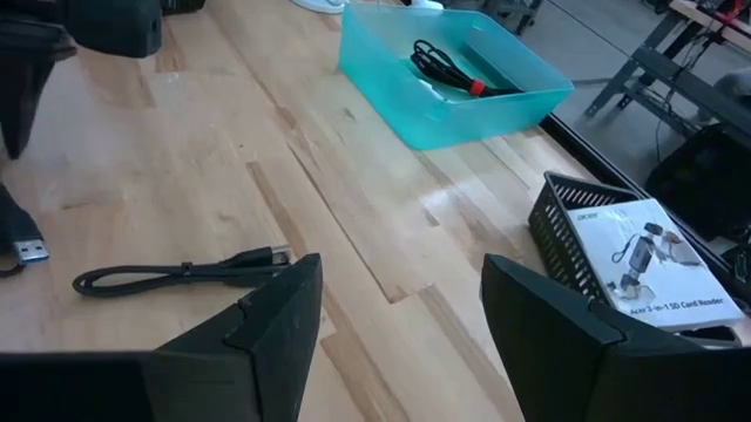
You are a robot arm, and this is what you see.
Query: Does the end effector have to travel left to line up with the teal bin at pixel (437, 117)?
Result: no
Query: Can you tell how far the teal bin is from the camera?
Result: Roughly 36.0 cm from the viewpoint.
